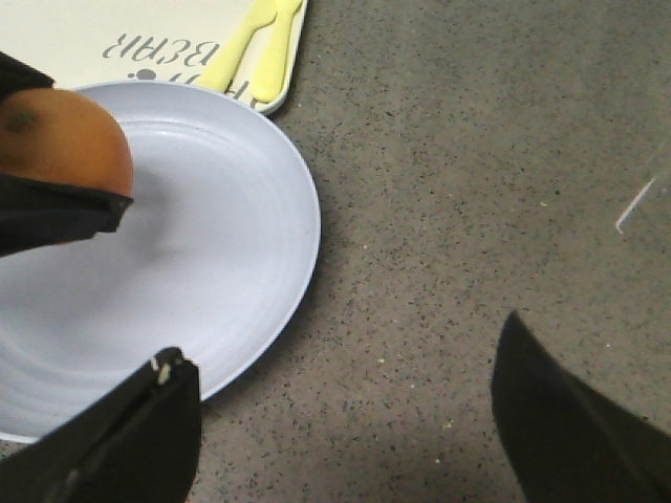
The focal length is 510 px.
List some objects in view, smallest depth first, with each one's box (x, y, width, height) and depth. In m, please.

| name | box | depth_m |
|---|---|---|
| white plate | [0, 82, 320, 360] | 0.304 |
| yellow plastic spoon | [251, 0, 51, 103] | 0.372 |
| yellow plastic spoon | [195, 0, 82, 92] | 0.375 |

